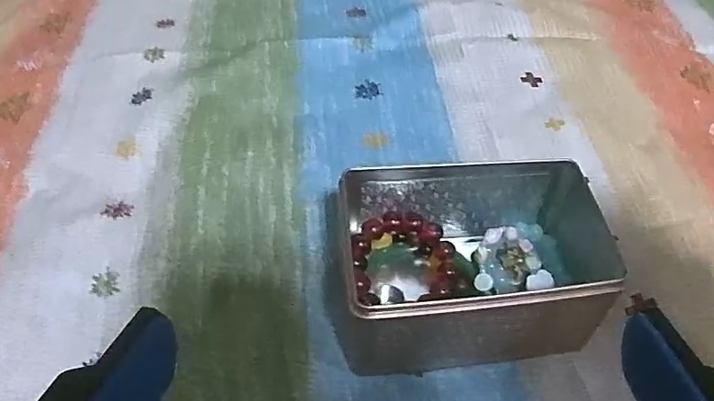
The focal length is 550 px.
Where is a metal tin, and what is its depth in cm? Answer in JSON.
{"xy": [485, 329], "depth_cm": 26.7}
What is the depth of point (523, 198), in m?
0.342
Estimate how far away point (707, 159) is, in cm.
42.9
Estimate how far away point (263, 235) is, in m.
0.344
